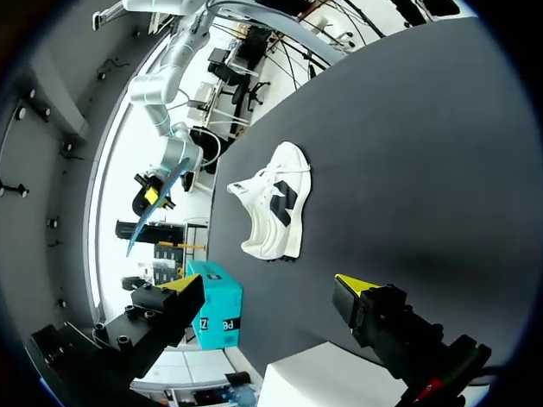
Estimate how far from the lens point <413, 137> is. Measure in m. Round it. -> 0.21 m
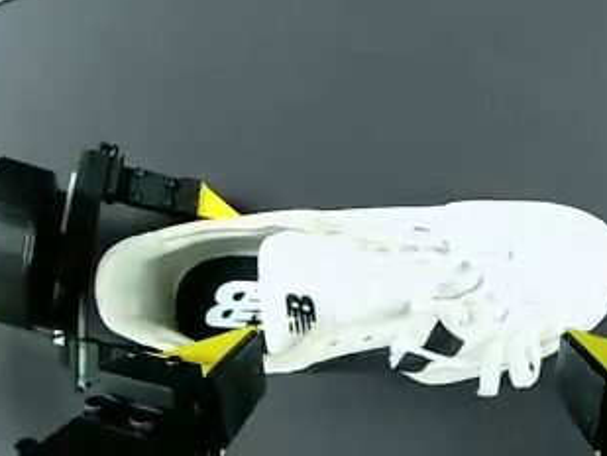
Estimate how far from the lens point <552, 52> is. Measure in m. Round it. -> 0.26 m
